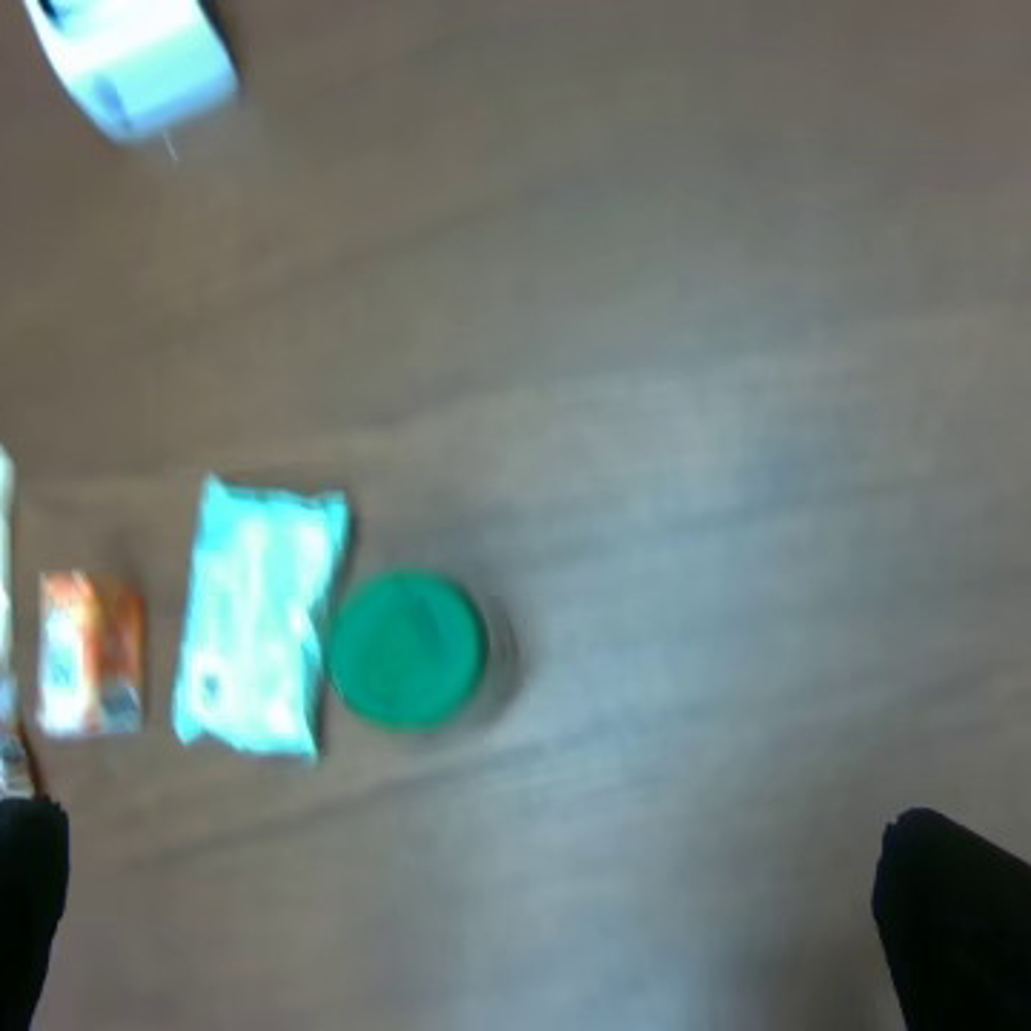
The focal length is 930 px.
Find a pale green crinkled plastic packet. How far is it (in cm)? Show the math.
Position in the image: (270, 531)
Opposite edges: (240, 749), (277, 494)
Size in the image = sqrt((277 - 240)^2 + (749 - 494)^2) = 258 px
Actual size: about 12.9 cm
Distance from the camera = focal length * actual size / size in the image = 930 * 12.9 / 258 = 46.5 cm
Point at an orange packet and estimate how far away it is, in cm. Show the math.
Position in the image: (93, 628)
Opposite edges: (90, 735), (94, 578)
Size in the image = sqrt((94 - 90)^2 + (735 - 578)^2) = 157 px
Actual size: about 7.6 cm
Distance from the camera = focal length * actual size / size in the image = 930 * 7.6 / 157 = 45.0 cm
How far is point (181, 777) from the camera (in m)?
0.477
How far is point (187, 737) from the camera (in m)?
0.479
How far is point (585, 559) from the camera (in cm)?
45.3
